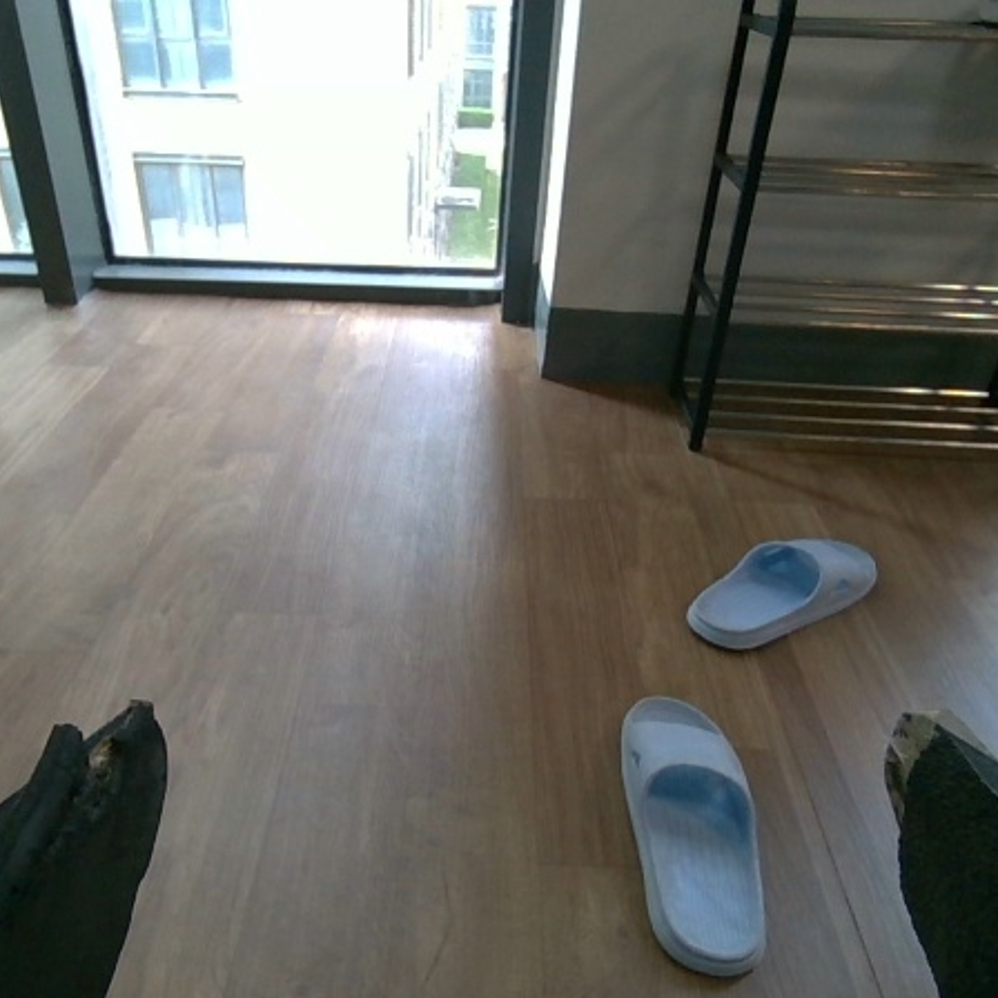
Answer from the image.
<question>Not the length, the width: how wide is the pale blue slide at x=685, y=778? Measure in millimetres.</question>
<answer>93</answer>
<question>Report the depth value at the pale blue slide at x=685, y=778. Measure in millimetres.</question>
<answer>684</answer>
